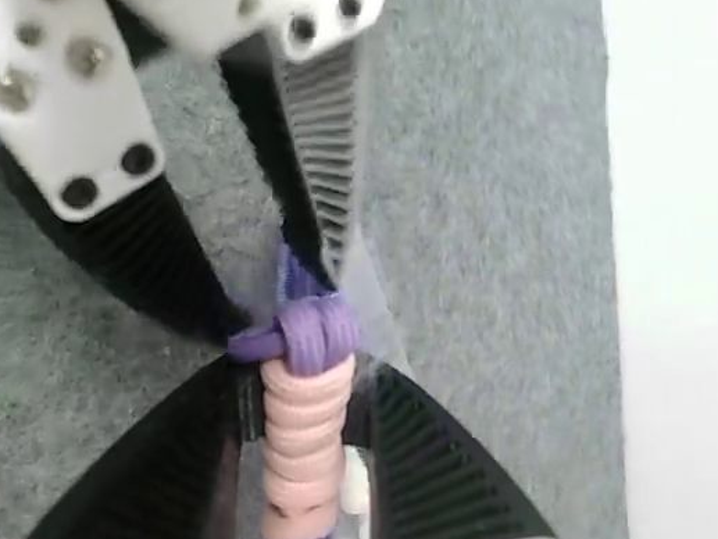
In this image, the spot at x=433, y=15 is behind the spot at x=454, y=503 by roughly 32.7 cm.
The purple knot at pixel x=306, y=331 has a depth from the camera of 9.8 cm.
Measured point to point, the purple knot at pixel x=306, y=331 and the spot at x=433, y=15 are 37.0 cm apart.
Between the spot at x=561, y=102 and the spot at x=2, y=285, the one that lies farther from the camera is the spot at x=561, y=102.
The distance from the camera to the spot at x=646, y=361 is 52.5 cm.
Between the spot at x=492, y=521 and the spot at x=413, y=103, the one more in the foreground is the spot at x=492, y=521.
